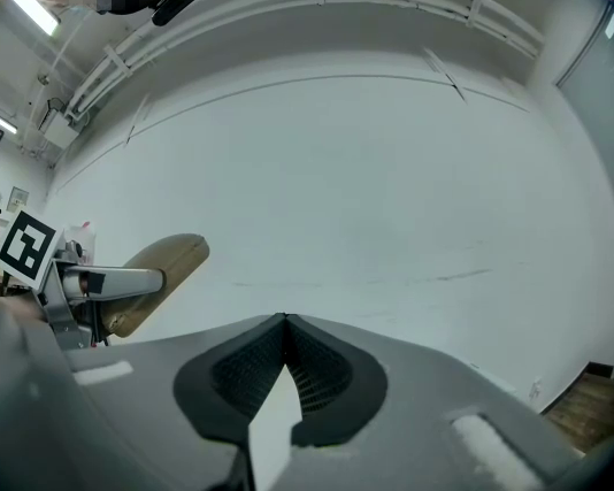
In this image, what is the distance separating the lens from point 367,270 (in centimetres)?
56.6

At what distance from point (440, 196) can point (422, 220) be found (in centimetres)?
14.0

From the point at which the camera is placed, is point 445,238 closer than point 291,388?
No

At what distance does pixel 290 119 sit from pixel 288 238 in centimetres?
56.9

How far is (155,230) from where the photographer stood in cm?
66.8

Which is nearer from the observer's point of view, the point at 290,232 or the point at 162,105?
the point at 290,232

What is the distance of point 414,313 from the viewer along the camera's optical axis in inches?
20.69

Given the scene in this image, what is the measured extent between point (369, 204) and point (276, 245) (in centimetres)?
36.3

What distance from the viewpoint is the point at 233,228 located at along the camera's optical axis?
2.076 ft

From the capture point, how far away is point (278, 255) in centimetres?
60.1

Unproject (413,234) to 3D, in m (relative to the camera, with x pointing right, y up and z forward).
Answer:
(0.372, 0.036, 0.568)

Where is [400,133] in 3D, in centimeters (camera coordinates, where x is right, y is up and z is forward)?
(41.7, 47.0, 63.2)

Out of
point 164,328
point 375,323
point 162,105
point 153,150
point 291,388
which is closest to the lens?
point 291,388

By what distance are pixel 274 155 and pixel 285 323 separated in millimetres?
714

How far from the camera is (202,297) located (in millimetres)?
600

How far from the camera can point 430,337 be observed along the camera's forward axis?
1.652 feet

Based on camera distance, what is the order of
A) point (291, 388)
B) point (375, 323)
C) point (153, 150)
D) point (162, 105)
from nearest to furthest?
point (291, 388), point (375, 323), point (153, 150), point (162, 105)

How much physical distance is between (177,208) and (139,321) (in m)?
0.717

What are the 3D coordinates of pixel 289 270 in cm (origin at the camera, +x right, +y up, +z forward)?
(-6.0, -8.7, 58.9)

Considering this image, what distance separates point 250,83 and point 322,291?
1202 mm

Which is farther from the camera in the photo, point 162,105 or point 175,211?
point 162,105

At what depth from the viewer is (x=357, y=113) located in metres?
0.665

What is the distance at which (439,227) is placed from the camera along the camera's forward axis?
562mm
